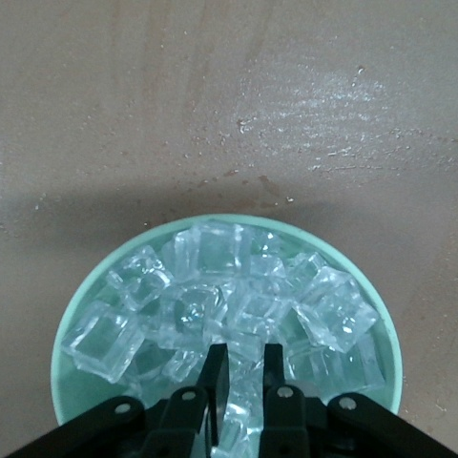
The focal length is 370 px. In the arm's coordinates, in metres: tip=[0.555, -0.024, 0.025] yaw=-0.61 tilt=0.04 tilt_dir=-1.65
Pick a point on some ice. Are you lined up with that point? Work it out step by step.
Ice: pixel (102, 343)
Where the gripper would land: (245, 364)
Offset right in the picture ≈ -0.055 m
Offset up in the picture ≈ 0.018 m
Picture right, in the arm's axes = (cos(yaw), sin(yaw)) = (cos(-0.61), sin(-0.61)) = (0.820, -0.573)
Picture up, in the arm's axes = (-sin(yaw), cos(yaw)) = (0.573, 0.820)
Move = offset right × picture right + offset up × picture up = -0.055 × (0.820, -0.573) + 0.018 × (0.573, 0.820) = (-0.035, 0.046) m
Goal = tip + move = (0.555, -0.024) + (-0.035, 0.046) = (0.520, 0.022) m
Length of the move = √((-0.035)² + 0.046²) = 0.058 m
Lined up (within 0.02 m)? 0.058 ≥ 0.02, so no
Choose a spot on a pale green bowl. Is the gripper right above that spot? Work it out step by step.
Pale green bowl: pixel (77, 390)
Where the gripper would land: (245, 364)
Offset right in the picture ≈ -0.065 m
Offset up in the picture ≈ -0.001 m
Picture right, in the arm's axes = (cos(yaw), sin(yaw)) = (cos(-0.61), sin(-0.61)) = (0.820, -0.573)
Picture up, in the arm's axes = (-sin(yaw), cos(yaw)) = (0.573, 0.820)
Move = offset right × picture right + offset up × picture up = -0.065 × (0.820, -0.573) + (-0.001) × (0.573, 0.820) = (-0.054, 0.036) m
Goal = tip + move = (0.555, -0.024) + (-0.054, 0.036) = (0.501, 0.012) m
Length of the move = √((-0.054)² + 0.036²) = 0.065 m
Lined up (within 0.02 m)? 0.065 ≥ 0.02, so no
